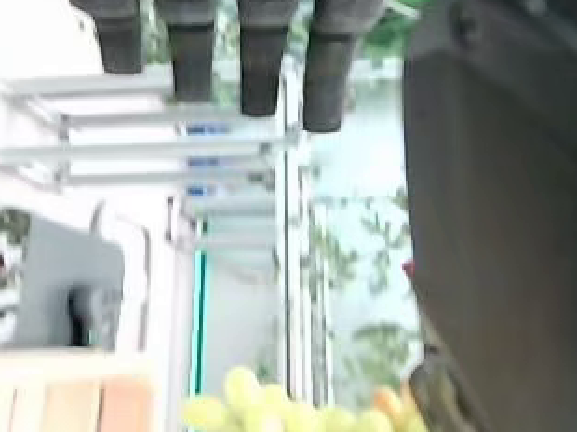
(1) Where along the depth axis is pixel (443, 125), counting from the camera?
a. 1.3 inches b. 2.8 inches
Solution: b.
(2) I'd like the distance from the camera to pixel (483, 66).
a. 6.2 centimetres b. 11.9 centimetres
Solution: a.
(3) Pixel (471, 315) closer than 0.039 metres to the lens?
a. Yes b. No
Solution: b.
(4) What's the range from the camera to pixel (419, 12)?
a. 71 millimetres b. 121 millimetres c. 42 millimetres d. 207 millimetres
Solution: a.
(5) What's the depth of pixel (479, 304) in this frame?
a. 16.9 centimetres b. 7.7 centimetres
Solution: b.
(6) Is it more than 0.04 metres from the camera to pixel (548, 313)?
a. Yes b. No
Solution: a.
